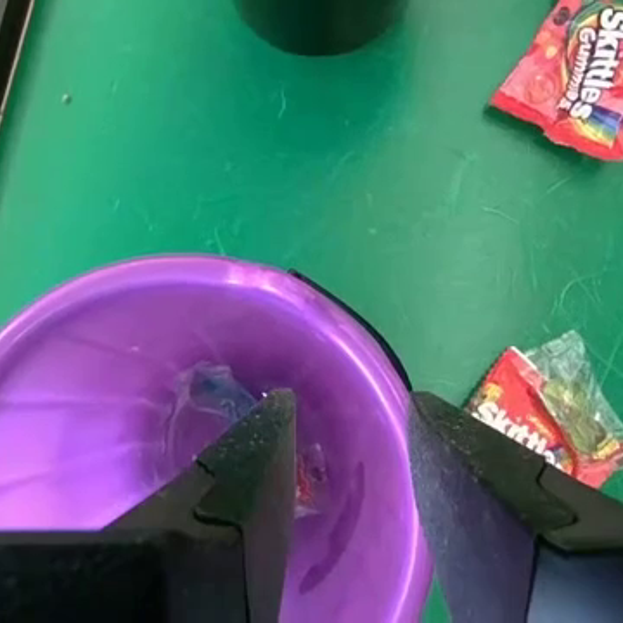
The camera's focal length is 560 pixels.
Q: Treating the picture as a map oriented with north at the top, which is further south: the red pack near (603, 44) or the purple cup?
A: The purple cup
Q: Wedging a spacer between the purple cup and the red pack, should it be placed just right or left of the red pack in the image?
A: Left
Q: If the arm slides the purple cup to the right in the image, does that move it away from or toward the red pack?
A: Toward
